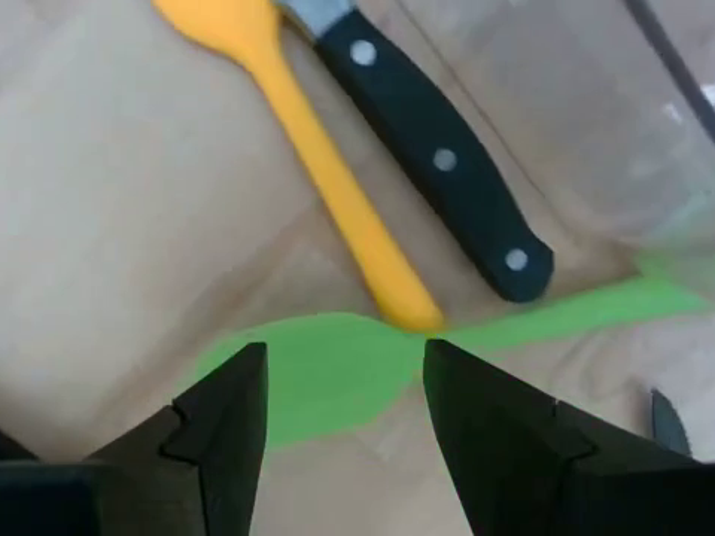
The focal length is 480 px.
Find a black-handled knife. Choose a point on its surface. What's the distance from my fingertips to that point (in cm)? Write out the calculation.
Where the fingertips would meet: at (341, 357), depth ≈ 11.0 cm
Black-handled knife: at (420, 127), depth ≈ 12.8 cm
Ahead = object depth − fingertip depth = 12.8 − 11.0 = 1.8 cm
Right of the fingertips ≈ 2.3 cm
Down from the fingertips ≈ -5.8 cm
Straight-line distance = √(ahead² + right² + down²) = √(1.8² + 2.3² + (-5.8)²) = 6.5 cm
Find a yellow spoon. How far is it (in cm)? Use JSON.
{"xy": [231, 24], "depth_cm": 12.8}
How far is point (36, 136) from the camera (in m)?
0.136
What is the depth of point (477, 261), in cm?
13.9
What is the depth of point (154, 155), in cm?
13.9
